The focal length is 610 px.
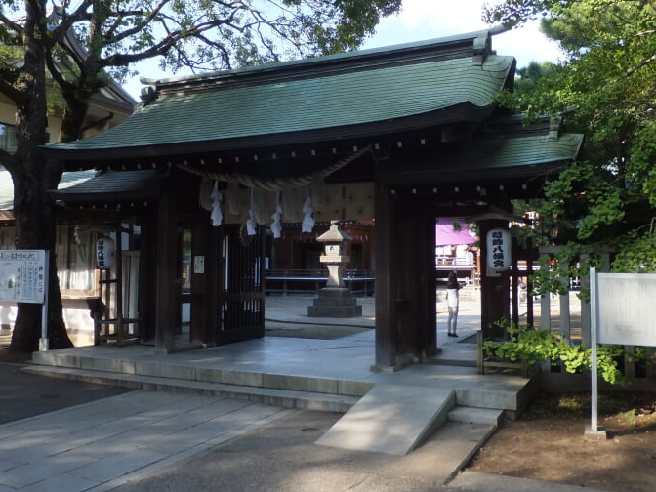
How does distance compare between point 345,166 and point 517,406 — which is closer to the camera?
point 517,406

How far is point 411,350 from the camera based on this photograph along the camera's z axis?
9.74m

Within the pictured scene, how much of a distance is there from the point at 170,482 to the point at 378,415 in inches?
101

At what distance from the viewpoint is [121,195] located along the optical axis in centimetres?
1115

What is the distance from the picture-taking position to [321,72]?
1154 cm

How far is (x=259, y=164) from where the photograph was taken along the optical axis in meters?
10.4

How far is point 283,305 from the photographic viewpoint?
27.1 m

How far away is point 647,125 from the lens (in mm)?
6961

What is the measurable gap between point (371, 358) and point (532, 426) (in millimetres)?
3566

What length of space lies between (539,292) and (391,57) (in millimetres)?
5389

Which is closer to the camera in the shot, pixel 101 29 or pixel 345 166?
pixel 345 166

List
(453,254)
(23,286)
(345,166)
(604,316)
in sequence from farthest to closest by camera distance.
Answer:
1. (453,254)
2. (23,286)
3. (345,166)
4. (604,316)

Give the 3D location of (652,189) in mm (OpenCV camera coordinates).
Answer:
(3430, -598, 6510)

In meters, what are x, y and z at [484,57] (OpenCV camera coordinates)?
(2.60, -3.14, 10.08)

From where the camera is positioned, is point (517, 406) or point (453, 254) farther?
point (453, 254)

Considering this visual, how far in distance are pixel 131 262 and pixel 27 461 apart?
7685 millimetres

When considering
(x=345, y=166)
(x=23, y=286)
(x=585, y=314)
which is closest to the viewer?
(x=585, y=314)

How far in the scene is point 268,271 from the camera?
36605 millimetres

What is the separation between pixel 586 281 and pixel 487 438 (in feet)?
7.87

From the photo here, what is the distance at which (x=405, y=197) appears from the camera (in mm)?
9317

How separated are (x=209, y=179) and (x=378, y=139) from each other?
3617 millimetres

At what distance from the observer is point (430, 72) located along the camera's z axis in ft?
33.5

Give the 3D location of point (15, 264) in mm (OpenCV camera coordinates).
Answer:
(-6006, 340, 11751)
